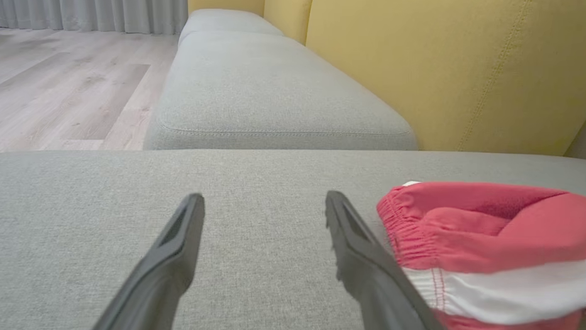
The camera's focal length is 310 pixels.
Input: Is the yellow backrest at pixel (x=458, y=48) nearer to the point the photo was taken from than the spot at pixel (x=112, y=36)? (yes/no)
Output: Yes.
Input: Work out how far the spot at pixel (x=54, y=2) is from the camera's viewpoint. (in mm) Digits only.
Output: 2877
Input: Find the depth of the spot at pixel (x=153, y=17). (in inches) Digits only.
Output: 126.2
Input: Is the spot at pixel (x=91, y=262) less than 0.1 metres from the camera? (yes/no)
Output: No.
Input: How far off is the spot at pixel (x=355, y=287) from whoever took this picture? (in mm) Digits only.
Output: 84
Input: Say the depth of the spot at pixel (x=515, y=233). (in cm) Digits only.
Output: 20.2
